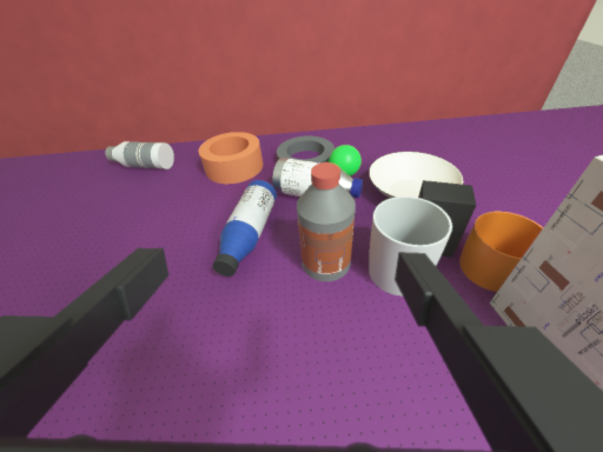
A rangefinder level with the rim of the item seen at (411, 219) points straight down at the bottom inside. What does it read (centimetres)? about 8.9 centimeters
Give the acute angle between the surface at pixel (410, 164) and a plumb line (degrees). about 47°
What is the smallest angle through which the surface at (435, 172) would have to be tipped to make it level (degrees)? about 42°
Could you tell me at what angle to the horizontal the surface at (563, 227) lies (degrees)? about 90°
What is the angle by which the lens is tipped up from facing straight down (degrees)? about 47°
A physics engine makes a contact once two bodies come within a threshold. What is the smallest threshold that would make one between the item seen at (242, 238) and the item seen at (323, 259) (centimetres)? about 6.4 centimeters
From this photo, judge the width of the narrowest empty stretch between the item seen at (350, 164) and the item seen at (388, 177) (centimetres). about 2.4 centimeters
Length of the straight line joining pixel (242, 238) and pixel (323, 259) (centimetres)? about 11.2 centimeters
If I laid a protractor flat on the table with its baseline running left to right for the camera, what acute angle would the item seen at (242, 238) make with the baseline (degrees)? about 78°
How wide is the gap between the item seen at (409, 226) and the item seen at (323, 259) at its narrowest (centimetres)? about 2.0 centimeters
